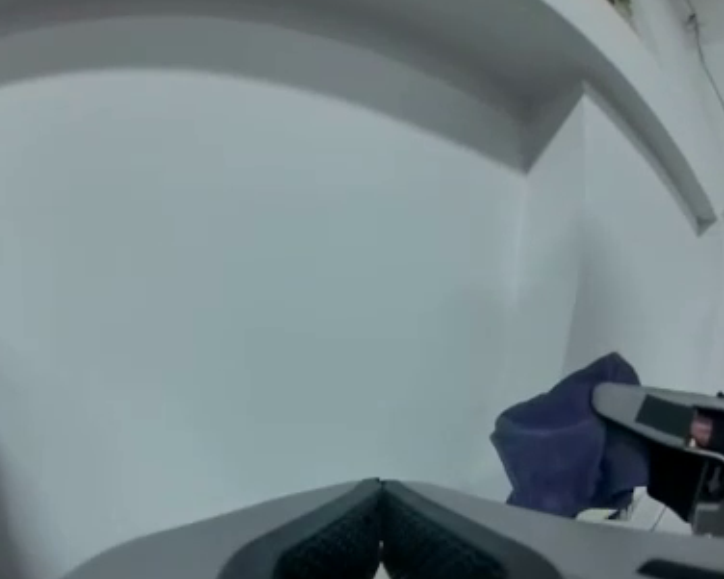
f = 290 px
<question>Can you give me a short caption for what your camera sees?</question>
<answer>A robot gripper holds a dark bluish-purple cloth near a plain white wall.</answer>
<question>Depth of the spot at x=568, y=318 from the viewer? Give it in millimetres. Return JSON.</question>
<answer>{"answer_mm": 337}</answer>
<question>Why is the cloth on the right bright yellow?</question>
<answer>The cloth on the right isn't yellow; it's a dark bluish purple.</answer>
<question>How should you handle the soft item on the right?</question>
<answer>Pinch a fold firmly and lift gently.</answer>
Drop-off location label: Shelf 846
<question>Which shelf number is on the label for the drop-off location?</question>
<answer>The drop-off location is labelled Shelf 846.</answer>
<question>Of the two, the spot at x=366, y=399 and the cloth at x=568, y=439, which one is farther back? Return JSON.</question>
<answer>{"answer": "spot at x=366, y=399"}</answer>
